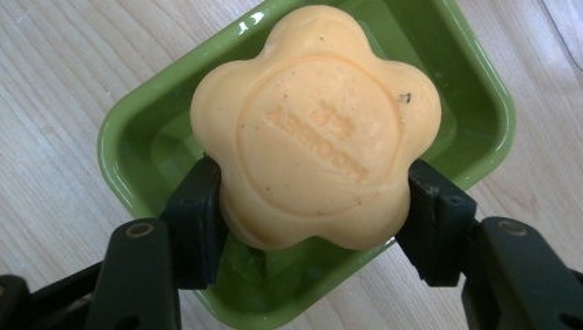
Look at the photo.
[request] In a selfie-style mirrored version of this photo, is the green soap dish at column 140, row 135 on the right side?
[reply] Yes
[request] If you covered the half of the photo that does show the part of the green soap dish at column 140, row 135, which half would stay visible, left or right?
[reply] Right
